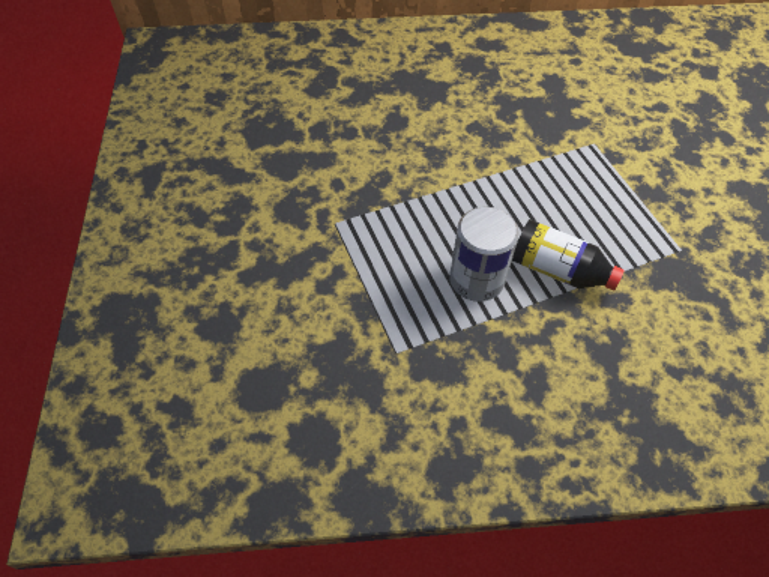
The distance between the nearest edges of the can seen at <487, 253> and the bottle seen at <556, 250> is 1.1 cm.
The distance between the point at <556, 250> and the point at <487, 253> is 12.0 cm.
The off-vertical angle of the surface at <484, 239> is 90°.
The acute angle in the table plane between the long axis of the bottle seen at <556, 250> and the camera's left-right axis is 28°.
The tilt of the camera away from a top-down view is 34°.
